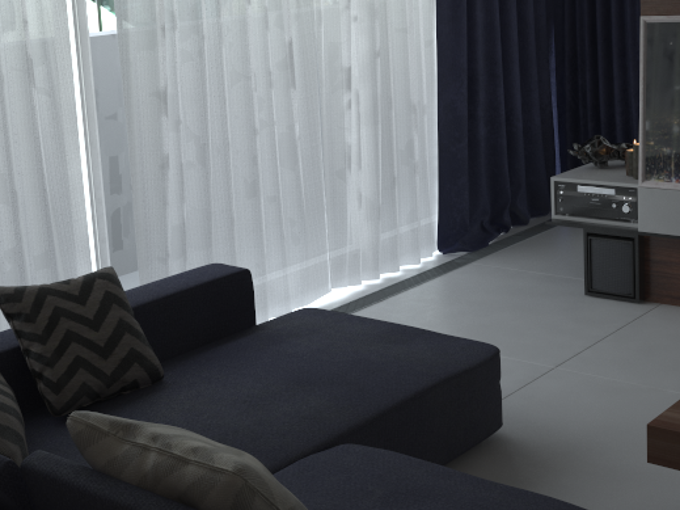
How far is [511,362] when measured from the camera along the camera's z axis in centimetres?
439

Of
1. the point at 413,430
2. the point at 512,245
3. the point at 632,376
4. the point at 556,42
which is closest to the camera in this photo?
the point at 413,430

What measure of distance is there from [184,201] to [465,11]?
2064 mm

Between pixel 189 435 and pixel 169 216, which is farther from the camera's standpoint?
pixel 169 216

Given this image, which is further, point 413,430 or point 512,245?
point 512,245

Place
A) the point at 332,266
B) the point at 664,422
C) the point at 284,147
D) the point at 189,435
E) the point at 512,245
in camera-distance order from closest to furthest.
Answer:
the point at 189,435
the point at 664,422
the point at 284,147
the point at 332,266
the point at 512,245

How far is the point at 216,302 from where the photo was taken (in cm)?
385

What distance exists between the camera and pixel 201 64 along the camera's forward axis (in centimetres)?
444

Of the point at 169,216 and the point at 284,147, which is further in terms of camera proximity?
the point at 284,147

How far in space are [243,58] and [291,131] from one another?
16.8 inches

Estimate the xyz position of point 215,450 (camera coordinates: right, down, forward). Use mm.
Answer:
(-217, 338, 2035)

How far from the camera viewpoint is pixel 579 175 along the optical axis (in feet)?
17.0

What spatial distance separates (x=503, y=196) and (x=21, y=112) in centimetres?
308

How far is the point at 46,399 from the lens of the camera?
316 centimetres

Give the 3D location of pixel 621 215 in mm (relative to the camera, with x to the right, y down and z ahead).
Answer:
(1196, -172, 5017)

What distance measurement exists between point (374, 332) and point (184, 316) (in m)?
0.62

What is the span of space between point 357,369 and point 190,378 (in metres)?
0.49

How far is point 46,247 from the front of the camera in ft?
13.3

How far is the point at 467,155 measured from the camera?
5951 millimetres

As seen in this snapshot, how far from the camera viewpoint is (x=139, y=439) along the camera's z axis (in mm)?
2137

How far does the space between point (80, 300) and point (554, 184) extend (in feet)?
8.42

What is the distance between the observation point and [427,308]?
200 inches

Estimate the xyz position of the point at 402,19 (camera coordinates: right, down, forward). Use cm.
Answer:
(30, -112, 545)
